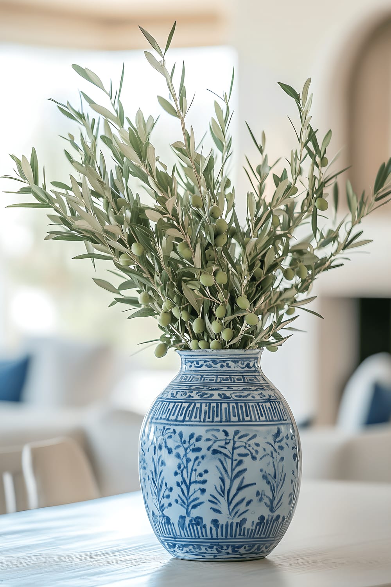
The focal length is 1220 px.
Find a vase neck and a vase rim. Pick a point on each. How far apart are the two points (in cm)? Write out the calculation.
Vase neck: at (221, 360), depth ≈ 168.4 cm
Vase rim: at (218, 352), depth ≈ 168.0 cm
Offset in the image plane ≈ 1.3 cm
Depth offset = 168.4 - 168.0 = 0.4 cm
Straight-line distance = √(offset in the image plane² + depth offset²) = √(1.3² + 0.4²) = 1.4 cm
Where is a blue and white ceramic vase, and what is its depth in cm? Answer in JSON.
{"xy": [220, 459], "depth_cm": 161.9}
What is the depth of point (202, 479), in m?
1.621
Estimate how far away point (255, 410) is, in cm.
164.9
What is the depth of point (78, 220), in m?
1.630
